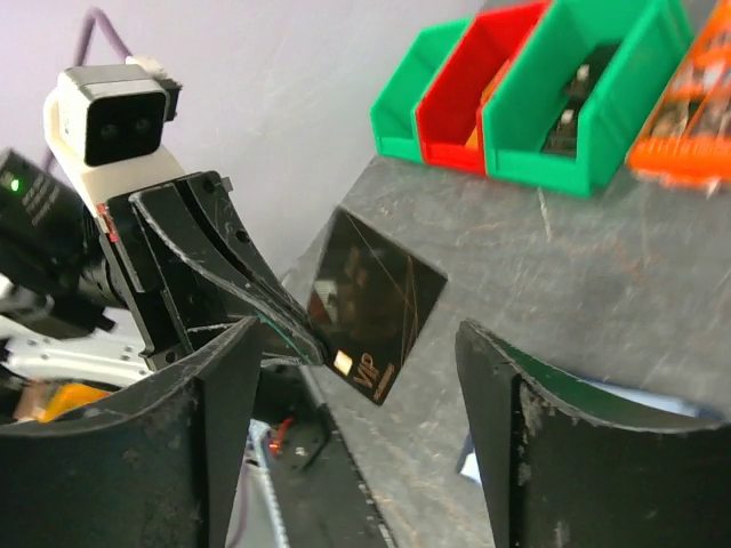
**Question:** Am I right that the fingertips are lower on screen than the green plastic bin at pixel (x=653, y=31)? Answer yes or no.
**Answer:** Yes.

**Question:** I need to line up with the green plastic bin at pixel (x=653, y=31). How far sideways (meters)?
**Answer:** 0.228m right, roughly.

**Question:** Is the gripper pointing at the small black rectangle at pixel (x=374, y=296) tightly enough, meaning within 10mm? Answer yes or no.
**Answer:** no

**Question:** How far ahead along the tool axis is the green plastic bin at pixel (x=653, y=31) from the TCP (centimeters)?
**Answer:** Roughly 27.5cm ahead of the tips.

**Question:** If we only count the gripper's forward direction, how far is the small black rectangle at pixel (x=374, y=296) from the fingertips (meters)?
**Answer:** 0.033m from the fingertips.

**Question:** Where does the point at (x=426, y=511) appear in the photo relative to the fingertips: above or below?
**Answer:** The point at (x=426, y=511) appears below the fingertips in the photo.

